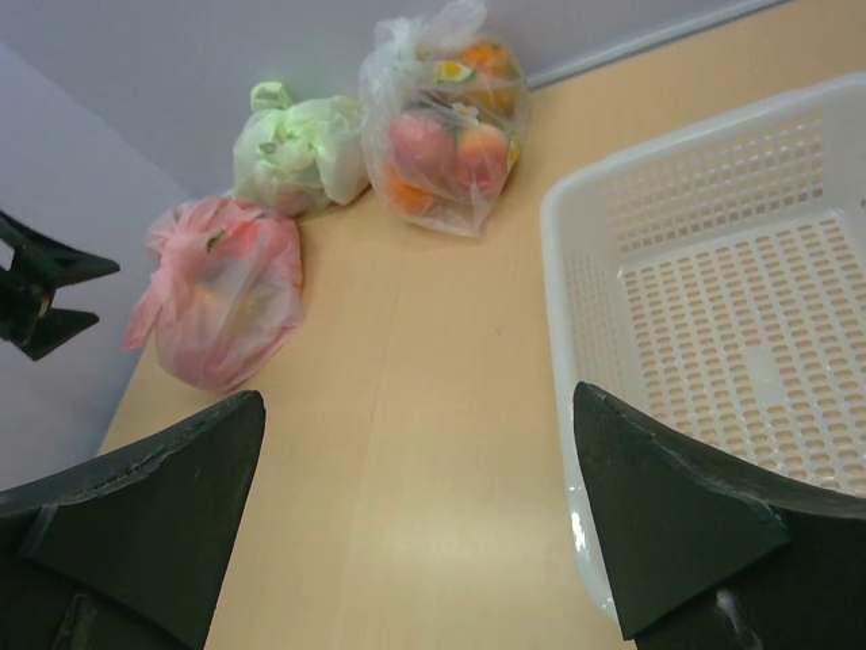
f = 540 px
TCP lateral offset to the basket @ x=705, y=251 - right: 24.2 cm
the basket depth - 46.3 cm
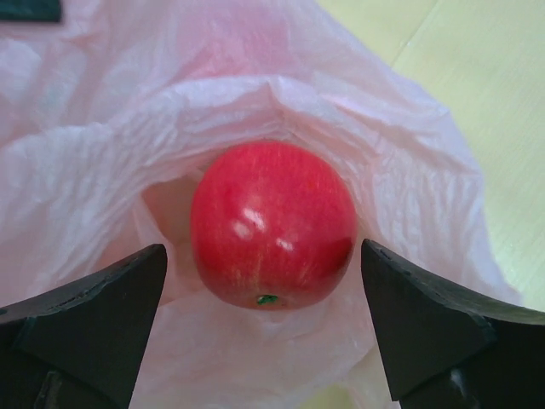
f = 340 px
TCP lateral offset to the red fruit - right: 0.6 cm
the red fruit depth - 12.7 cm
